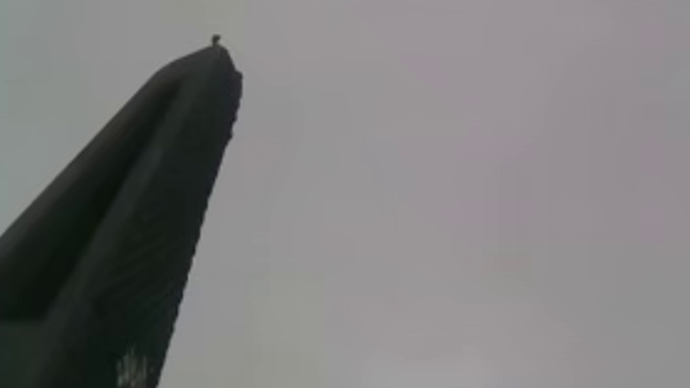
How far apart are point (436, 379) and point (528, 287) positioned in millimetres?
44

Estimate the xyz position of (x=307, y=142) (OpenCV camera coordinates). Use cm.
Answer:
(-1.3, -2.1, 31.7)

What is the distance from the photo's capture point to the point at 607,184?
290 millimetres

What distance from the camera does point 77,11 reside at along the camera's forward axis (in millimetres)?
384

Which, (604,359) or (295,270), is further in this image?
(295,270)

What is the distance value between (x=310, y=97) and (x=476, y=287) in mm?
112

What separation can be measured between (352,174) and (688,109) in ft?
0.46

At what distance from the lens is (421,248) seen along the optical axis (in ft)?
0.92

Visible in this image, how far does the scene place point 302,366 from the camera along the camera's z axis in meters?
0.26

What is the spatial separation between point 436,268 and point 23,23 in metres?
0.23

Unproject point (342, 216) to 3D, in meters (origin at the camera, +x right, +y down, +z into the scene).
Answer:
(0.000, 0.007, 0.292)

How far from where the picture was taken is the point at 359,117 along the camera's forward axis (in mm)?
323

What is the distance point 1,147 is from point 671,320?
0.25m

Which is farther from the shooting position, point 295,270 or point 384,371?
point 295,270

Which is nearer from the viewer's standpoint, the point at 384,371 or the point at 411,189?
the point at 384,371

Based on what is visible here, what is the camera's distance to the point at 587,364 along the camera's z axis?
245mm

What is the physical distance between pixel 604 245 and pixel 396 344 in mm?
80

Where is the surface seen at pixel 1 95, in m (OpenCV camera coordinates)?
(-0.137, -0.041, 0.349)

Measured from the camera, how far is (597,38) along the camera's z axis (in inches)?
13.54

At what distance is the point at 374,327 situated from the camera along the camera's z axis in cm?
26.2

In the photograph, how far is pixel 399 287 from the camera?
0.887ft
